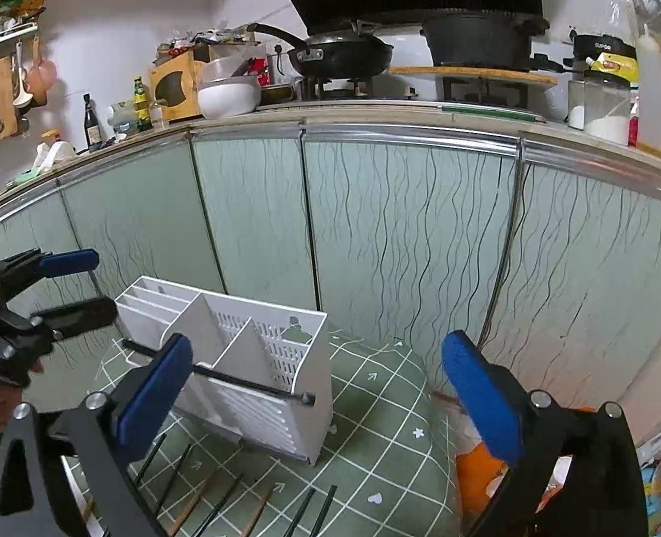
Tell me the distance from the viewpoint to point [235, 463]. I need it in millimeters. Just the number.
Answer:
307
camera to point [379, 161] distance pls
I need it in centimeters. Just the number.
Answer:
56.0
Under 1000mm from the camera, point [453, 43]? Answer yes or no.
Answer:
Yes.
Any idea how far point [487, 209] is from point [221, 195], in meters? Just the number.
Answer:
0.742
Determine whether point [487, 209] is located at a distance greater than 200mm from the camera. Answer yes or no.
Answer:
Yes.
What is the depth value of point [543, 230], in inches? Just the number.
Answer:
16.7
